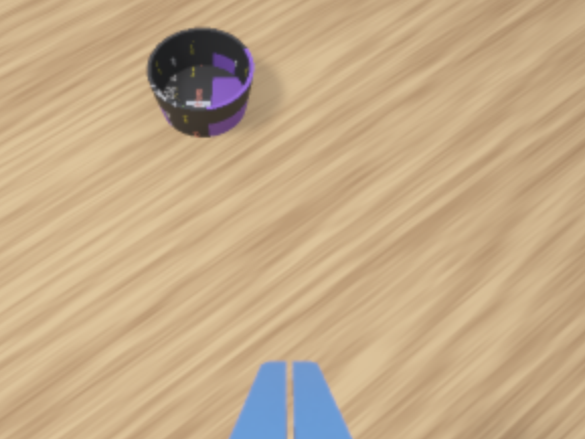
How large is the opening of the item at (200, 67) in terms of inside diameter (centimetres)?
3cm.
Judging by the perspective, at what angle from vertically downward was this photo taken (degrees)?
30 deg.
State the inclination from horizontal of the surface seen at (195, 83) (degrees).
0 deg.
